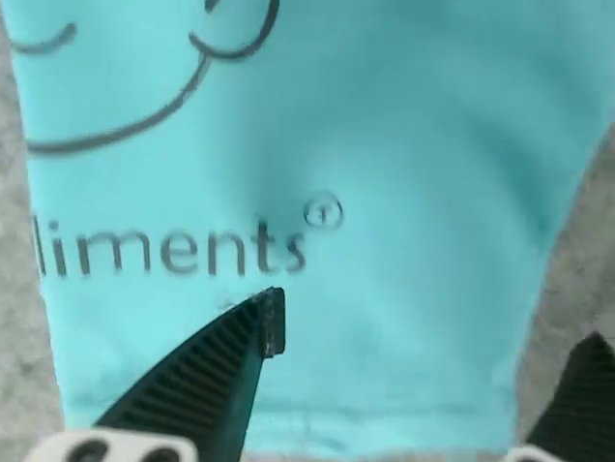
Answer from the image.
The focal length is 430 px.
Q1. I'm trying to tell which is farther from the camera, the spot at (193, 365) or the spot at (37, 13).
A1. spot at (37, 13)

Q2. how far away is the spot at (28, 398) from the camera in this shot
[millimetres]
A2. 187

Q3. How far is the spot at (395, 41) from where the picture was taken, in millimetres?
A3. 113

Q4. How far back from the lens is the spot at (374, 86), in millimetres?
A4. 118

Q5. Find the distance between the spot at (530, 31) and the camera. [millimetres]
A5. 111

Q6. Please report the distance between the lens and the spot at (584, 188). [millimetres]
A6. 137

